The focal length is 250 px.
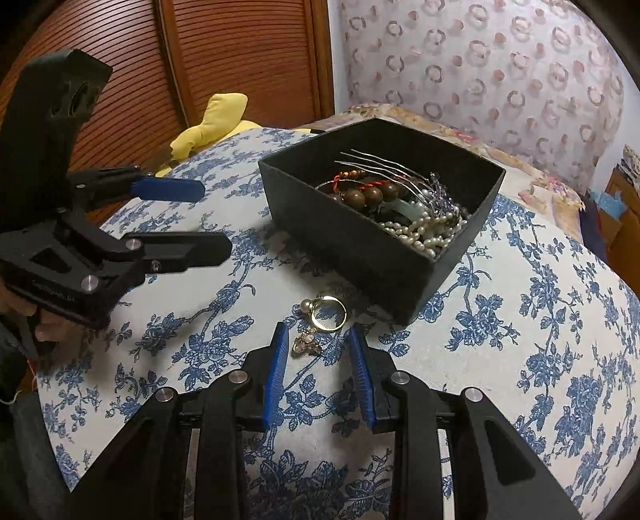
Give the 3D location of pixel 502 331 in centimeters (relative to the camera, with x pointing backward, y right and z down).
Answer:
(-11.8, 11.3, 3.8)

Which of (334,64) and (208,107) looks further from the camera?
(334,64)

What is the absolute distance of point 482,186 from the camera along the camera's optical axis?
15.1cm

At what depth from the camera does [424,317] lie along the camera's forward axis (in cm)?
13.2

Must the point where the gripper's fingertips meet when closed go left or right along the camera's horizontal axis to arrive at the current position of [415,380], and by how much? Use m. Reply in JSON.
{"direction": "right", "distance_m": 0.032}

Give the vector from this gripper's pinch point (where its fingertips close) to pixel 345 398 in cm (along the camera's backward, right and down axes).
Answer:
(2.0, 1.2, 2.7)

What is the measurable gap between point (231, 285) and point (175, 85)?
0.826 m

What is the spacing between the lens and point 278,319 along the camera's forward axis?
0.140 metres

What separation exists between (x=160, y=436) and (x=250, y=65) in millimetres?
1085

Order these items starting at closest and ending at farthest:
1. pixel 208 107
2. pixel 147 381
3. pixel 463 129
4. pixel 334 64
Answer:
pixel 147 381, pixel 208 107, pixel 463 129, pixel 334 64

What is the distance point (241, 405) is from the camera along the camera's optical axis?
0.216ft

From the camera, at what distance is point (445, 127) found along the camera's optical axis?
1.024 metres

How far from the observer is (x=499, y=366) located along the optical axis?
0.346ft

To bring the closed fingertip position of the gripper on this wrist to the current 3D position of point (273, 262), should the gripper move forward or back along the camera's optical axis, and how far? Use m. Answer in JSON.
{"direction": "forward", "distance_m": 0.039}

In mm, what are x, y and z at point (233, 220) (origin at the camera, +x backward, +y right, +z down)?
(-203, -75, -43)

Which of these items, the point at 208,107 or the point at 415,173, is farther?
the point at 208,107

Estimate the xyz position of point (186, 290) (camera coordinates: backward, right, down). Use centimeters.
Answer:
(-16.0, -9.6, 1.4)

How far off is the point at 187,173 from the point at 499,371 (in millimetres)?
388

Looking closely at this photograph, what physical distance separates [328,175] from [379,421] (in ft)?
0.609

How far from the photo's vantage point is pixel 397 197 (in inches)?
6.27

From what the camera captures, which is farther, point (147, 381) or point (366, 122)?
point (366, 122)

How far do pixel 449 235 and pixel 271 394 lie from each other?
0.144 meters

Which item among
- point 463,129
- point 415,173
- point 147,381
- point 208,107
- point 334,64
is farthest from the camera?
point 334,64

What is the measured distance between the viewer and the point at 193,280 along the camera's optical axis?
165 mm

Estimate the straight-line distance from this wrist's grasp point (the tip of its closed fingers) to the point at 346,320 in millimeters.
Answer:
18

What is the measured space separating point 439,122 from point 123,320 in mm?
2133

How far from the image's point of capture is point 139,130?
1.769 ft
